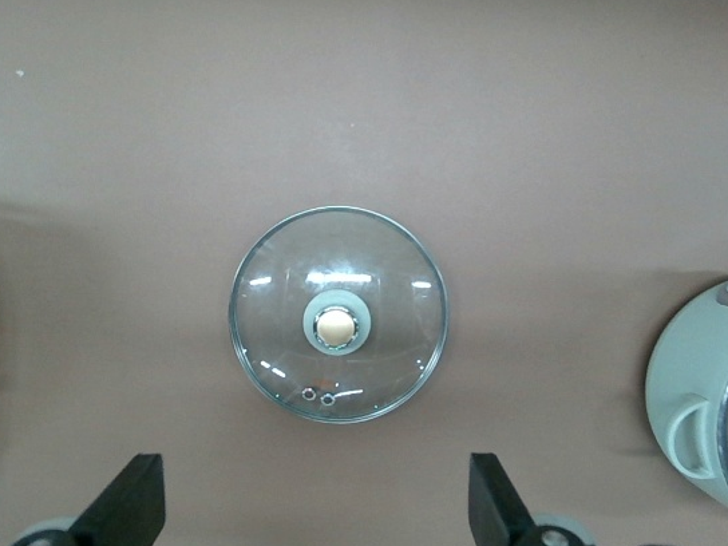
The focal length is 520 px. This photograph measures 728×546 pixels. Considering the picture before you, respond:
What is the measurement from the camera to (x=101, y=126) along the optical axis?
0.543m

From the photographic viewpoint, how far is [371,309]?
570 mm

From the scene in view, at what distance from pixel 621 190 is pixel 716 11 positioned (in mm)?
204

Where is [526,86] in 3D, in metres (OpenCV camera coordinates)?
(0.170, -0.196, 0.545)

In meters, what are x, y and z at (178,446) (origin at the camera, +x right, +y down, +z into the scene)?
(-0.211, 0.197, 0.583)

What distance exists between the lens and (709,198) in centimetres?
56.2

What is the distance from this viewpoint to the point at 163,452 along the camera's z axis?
584mm

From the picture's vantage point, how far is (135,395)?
57.6cm

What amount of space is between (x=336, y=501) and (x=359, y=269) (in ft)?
0.878

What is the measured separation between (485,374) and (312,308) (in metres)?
0.206

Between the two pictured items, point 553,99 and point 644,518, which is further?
point 644,518

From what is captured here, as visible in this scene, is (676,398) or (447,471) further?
(447,471)

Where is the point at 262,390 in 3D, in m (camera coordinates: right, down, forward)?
(-0.112, 0.129, 0.571)

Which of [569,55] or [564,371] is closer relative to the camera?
[569,55]

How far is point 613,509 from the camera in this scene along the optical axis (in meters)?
0.599

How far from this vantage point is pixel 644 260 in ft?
1.863

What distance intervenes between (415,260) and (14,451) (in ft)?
1.665

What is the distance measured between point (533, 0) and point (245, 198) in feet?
1.196

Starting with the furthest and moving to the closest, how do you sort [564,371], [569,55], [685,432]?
[564,371]
[569,55]
[685,432]

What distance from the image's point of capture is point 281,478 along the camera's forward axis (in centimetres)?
58.9

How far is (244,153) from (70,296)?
251mm

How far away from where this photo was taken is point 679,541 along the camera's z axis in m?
0.604

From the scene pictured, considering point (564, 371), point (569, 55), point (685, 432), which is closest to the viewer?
point (685, 432)
